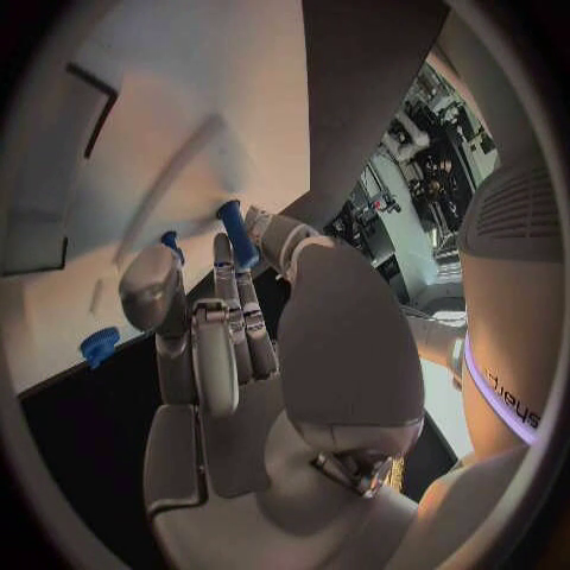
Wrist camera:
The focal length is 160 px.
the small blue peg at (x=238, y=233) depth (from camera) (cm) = 11
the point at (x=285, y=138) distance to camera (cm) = 10
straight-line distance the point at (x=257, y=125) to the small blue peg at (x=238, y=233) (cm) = 6
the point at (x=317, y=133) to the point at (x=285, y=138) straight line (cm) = 4
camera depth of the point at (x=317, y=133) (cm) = 11
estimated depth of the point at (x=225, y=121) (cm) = 6
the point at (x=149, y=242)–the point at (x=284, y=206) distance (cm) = 17
